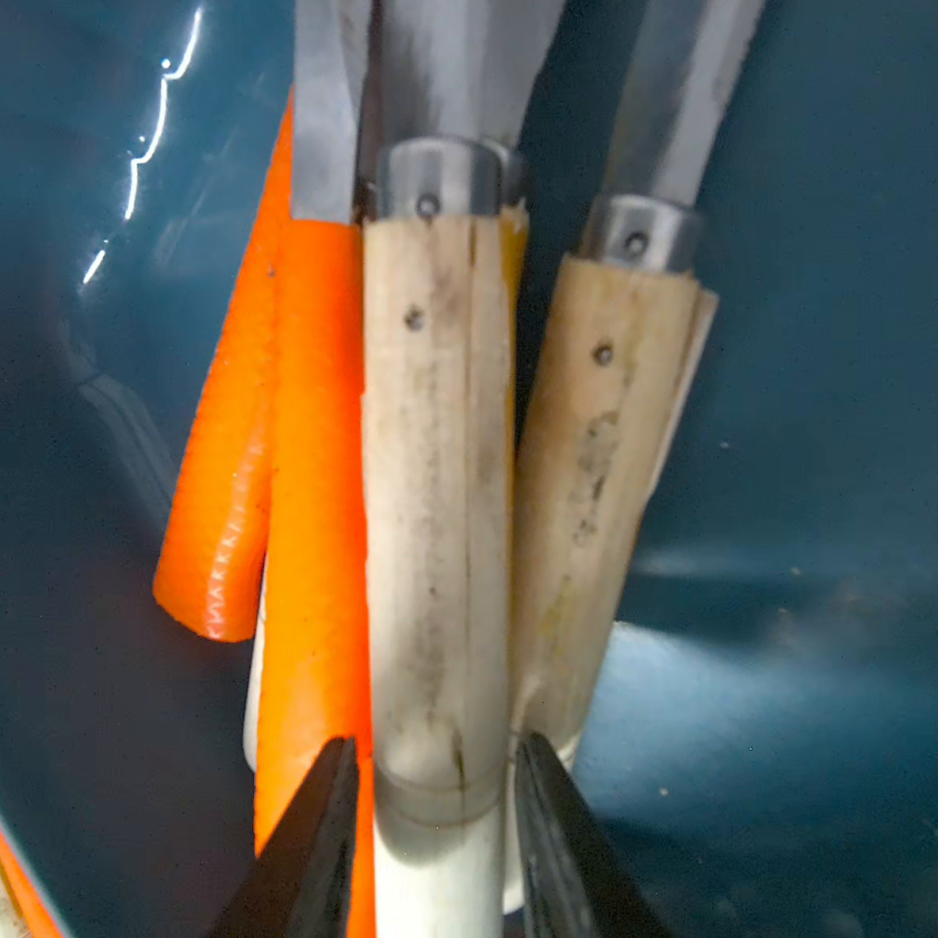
**Which side of the wooden handle near (438, 292), right or left, should a spoon go if it must sit between the wooden handle near (438, 292) and the orange handle near (221, 503) in the picture?**
left

**If the camera fired its flash, would the wooden handle near (438, 292) catch more of that light than the orange handle near (221, 503)?**
yes

**After exchanging the two side halves of this picture, would the right half contain the orange handle near (221, 503)?**
yes

